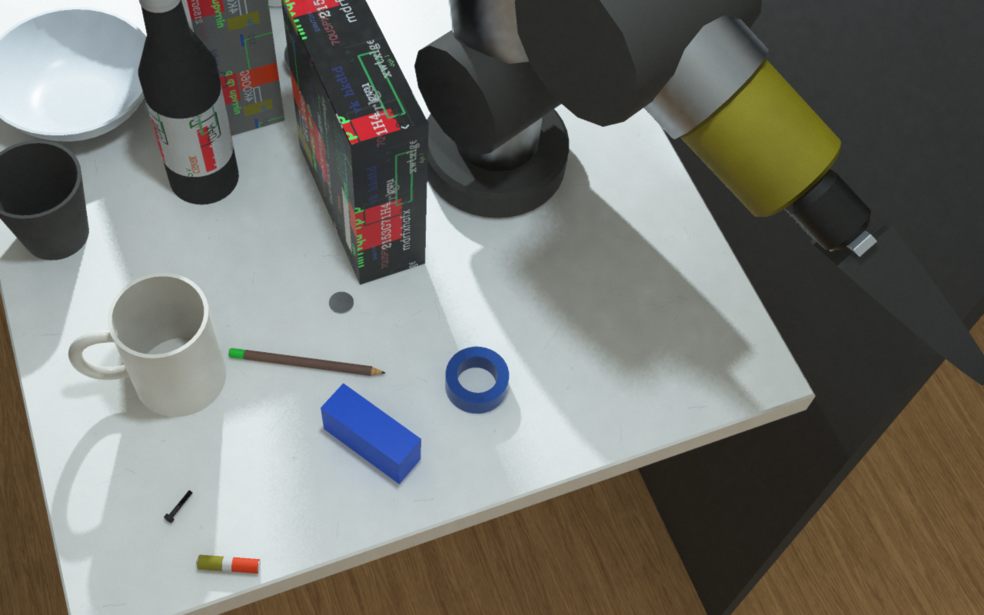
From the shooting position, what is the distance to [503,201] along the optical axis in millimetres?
999

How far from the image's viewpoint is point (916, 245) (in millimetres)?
929

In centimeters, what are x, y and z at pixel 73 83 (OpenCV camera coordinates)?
(-38.1, -20.4, 106.6)

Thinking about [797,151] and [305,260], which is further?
[305,260]

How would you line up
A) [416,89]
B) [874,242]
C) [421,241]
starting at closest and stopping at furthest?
[874,242]
[421,241]
[416,89]

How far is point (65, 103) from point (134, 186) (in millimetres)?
113

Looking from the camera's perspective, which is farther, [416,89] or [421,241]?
[416,89]

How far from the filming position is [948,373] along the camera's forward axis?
187.0 cm

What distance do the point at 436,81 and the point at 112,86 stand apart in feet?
1.080

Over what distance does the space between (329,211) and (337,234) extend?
0.071 ft

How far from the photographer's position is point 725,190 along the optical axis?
3.994 feet

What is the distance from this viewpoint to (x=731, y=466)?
4.632 feet

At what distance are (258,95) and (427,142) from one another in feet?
0.783

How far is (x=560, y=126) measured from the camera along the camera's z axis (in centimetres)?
103.6

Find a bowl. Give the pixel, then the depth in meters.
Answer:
[70,73], 1.071 meters

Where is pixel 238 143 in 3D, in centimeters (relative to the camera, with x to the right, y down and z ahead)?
(-22.7, -14.7, 104.8)

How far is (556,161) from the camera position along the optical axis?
3.332 ft

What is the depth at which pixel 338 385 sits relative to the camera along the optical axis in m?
0.932
